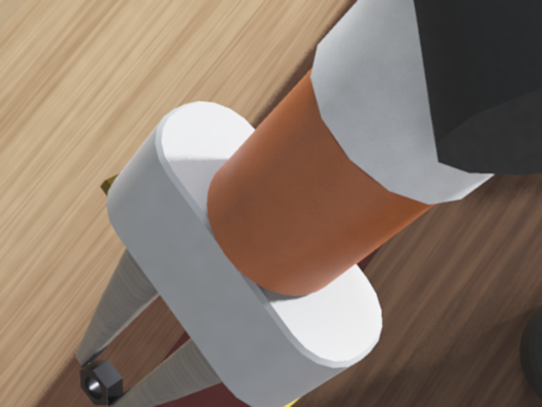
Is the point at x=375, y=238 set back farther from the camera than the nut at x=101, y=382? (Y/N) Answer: N.
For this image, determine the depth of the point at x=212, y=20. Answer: Approx. 70.2 cm.
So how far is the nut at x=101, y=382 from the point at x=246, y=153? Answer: Approx. 18.6 cm.
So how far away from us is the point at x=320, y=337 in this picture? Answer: Approx. 31.3 cm.
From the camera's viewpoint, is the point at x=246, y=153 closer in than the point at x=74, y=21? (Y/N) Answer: Y.
